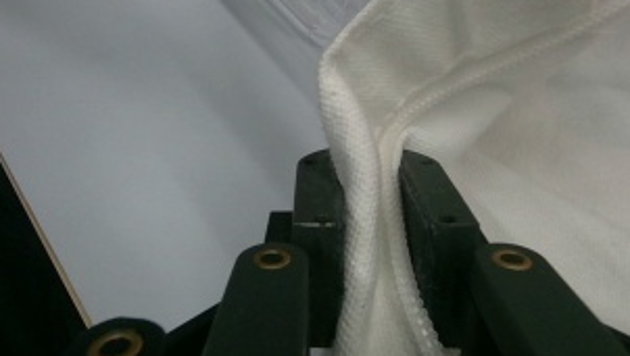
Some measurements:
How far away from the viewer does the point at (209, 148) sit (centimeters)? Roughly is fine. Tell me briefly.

Maybe 17 cm.

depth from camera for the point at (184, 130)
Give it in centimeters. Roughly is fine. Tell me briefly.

Maybe 17 cm.

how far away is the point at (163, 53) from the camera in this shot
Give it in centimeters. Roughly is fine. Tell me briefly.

Roughly 19 cm from the viewpoint.

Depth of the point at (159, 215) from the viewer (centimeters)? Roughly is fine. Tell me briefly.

Depth: 16 cm.

